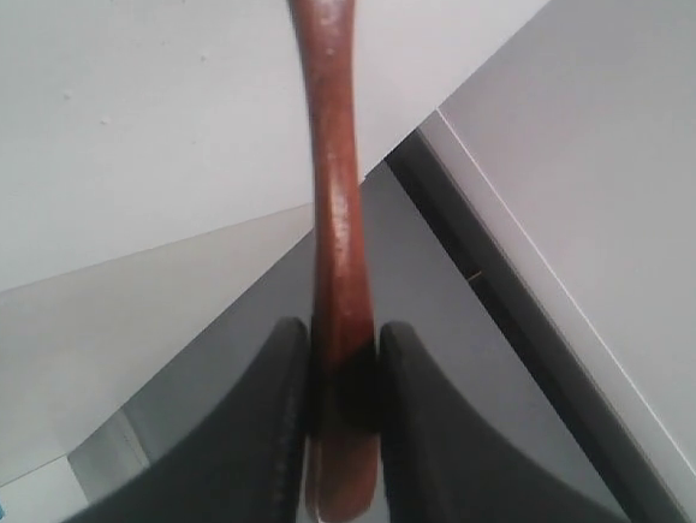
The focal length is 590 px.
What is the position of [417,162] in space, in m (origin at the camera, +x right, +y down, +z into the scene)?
(0.121, -0.171, 1.018)

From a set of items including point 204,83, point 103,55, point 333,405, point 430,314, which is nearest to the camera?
point 333,405

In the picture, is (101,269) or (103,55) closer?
(103,55)

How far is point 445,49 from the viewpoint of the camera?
505mm

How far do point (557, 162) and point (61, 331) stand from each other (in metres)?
0.672

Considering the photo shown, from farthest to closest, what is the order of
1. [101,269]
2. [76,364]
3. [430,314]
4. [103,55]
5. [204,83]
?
1. [430,314]
2. [76,364]
3. [101,269]
4. [204,83]
5. [103,55]

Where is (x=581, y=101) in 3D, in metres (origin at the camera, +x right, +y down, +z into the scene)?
(0.317, -0.218, 0.803)

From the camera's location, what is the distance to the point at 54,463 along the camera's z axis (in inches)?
47.21

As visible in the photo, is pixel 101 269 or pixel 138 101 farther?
pixel 101 269

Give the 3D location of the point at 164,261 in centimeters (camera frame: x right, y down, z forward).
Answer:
(-17.7, 0.0, 57.2)

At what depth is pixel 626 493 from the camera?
949 millimetres

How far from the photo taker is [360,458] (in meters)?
0.117

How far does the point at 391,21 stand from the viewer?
40.4cm

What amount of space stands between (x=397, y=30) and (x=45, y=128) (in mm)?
246

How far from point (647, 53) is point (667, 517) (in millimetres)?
673

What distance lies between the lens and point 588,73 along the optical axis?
784 mm

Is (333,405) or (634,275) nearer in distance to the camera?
(333,405)

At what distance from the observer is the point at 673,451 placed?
2.872 ft

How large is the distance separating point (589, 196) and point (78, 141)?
2.317ft

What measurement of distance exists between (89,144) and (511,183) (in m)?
0.706

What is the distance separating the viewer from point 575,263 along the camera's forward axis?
34.76 inches

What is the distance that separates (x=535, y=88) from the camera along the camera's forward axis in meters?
0.839

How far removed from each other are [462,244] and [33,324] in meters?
0.680
